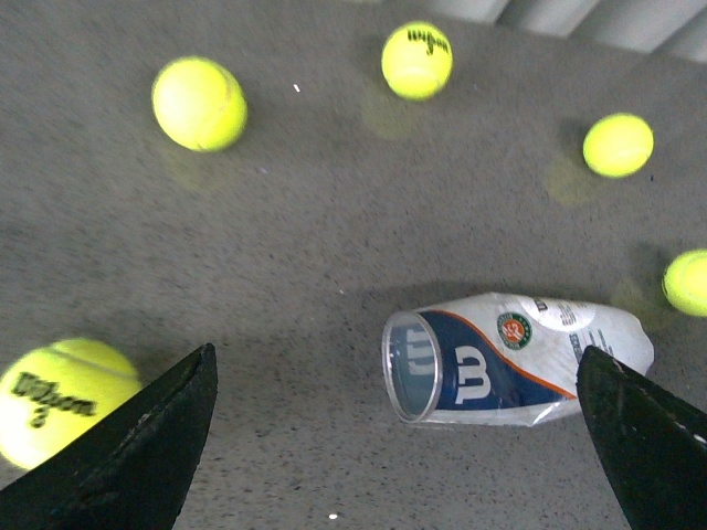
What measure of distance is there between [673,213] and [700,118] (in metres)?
0.207

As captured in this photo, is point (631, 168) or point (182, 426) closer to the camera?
point (182, 426)

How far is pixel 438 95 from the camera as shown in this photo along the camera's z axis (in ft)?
1.540

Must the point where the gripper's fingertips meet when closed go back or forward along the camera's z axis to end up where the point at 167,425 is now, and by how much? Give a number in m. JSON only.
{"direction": "back", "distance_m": 0.024}

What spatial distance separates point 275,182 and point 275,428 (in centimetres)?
19.4

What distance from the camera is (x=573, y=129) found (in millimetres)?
514

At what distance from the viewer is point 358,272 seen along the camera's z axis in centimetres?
35.8

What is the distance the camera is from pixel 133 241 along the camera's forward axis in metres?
0.311

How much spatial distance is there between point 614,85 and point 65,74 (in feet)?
2.047

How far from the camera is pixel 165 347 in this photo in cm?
29.1

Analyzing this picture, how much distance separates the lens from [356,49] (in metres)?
0.461

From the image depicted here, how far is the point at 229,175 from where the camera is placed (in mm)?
356

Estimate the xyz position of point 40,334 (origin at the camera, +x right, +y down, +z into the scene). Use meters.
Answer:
(-0.193, 0.039, 0.269)

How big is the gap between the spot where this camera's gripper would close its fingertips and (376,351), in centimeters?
24.0

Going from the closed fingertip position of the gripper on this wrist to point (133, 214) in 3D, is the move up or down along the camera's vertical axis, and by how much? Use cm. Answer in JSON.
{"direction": "up", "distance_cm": 6.3}

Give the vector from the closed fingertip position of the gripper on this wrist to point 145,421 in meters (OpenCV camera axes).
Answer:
(-0.044, 0.004, -0.028)

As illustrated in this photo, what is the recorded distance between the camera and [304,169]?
1.249 ft

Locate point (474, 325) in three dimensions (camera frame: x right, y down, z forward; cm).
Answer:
(8.1, 3.6, 29.5)

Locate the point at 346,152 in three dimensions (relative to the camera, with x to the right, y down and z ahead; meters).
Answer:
(-0.006, -0.108, 0.403)

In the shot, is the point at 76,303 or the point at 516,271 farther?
the point at 516,271

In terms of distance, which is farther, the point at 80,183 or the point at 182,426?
the point at 80,183

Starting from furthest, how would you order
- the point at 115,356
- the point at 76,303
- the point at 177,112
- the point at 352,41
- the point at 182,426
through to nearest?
the point at 352,41 > the point at 177,112 > the point at 76,303 > the point at 115,356 > the point at 182,426

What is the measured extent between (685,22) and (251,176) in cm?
60.0

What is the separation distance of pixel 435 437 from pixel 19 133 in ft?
1.243

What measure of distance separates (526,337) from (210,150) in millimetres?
268

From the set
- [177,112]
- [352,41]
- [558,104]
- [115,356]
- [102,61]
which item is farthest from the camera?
[558,104]

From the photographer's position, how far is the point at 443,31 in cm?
51.2
